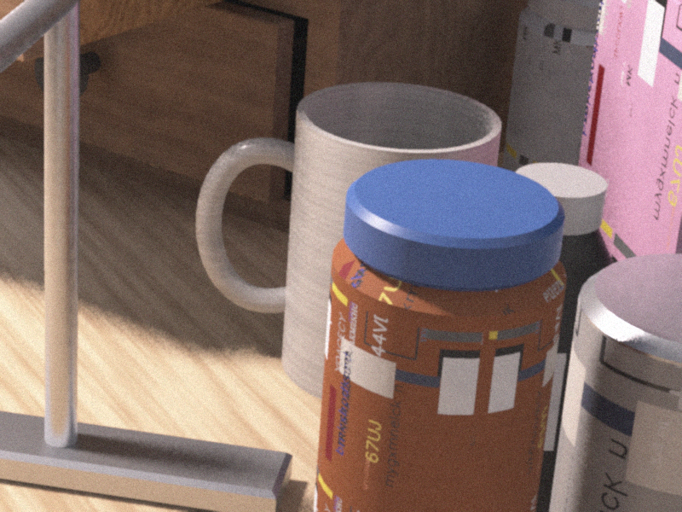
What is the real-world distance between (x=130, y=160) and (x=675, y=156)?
0.34 m

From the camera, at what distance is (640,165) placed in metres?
0.64

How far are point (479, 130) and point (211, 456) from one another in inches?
6.69

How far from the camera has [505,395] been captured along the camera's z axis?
46.2 centimetres

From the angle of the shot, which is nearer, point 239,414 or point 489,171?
point 489,171

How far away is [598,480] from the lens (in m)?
0.52

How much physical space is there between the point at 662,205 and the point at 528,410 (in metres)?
0.17

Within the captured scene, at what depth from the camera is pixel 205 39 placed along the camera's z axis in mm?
794

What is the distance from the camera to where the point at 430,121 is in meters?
0.70

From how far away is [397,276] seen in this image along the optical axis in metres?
0.45

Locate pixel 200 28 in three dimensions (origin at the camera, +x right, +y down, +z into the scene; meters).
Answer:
(-0.064, -0.103, 0.793)

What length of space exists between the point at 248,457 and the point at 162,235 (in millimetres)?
219

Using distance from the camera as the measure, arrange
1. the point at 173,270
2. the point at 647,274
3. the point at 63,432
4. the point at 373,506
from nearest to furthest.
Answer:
the point at 373,506 → the point at 647,274 → the point at 63,432 → the point at 173,270

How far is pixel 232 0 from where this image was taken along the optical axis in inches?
42.67

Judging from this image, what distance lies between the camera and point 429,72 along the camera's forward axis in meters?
0.84

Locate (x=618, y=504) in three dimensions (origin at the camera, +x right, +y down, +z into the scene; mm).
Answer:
(82, 73, 515)

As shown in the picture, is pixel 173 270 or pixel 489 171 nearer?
pixel 489 171

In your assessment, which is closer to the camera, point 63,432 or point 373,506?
point 373,506

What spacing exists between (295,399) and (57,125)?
0.550ft

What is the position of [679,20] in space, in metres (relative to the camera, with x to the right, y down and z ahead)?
(0.116, -0.081, 0.600)

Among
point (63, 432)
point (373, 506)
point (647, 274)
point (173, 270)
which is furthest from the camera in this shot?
point (173, 270)

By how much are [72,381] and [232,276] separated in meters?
0.11

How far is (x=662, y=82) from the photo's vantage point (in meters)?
0.61
